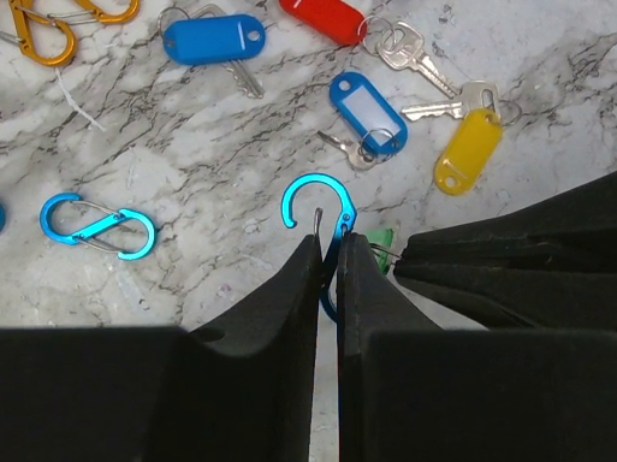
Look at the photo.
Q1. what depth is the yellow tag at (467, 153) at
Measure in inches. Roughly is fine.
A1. 10 in

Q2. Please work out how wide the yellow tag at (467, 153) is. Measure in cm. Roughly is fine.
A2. 2 cm

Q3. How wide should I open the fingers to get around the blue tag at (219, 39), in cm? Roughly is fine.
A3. 2 cm

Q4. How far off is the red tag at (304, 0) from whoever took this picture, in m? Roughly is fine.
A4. 0.24 m

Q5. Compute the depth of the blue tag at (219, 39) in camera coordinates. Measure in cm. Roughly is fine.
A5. 23 cm

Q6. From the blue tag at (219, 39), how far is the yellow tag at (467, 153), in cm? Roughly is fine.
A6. 14 cm

